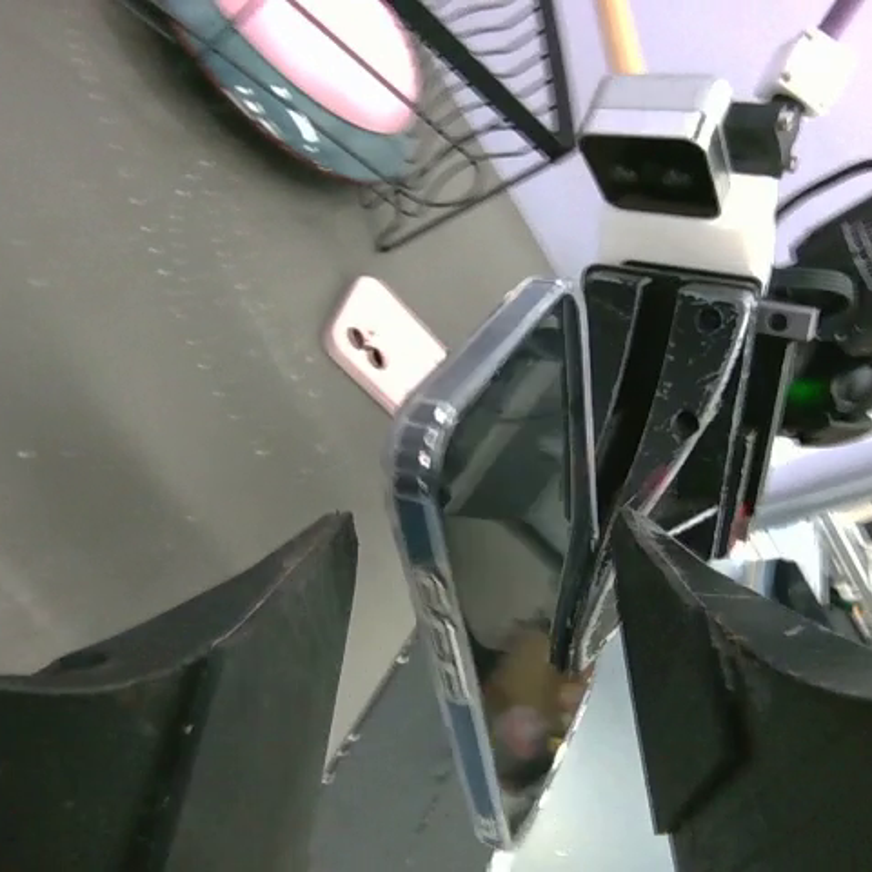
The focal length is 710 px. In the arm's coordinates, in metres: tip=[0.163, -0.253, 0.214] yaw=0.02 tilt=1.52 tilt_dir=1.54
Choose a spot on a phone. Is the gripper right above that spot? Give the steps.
Phone: at (376, 336)
Where the gripper would land: (480, 528)
Gap right in the picture ≈ 0.101 m (measured parallel to the ground, though from here the point appears left of the landing spot)
Gap up in the picture ≈ 0.244 m
Picture right, in the arm's axes = (cos(yaw), sin(yaw)) = (cos(0.02), sin(0.02)) = (1.000, 0.020)
Picture up, in the arm's axes = (-sin(yaw), cos(yaw)) = (-0.020, 1.000)
Move = gap right * picture right + gap up * picture up = 0.101 * (1.000, 0.020) + 0.244 * (-0.020, 1.000) = (0.096, 0.246) m
New position = tip + move = (0.163, -0.253) + (0.096, 0.246) = (0.259, -0.007) m
Length of the move = sqrt(0.096^2 + 0.246^2) = 0.264 m
Lined up (within 0.02 m)? 0.264 >= 0.02, so no
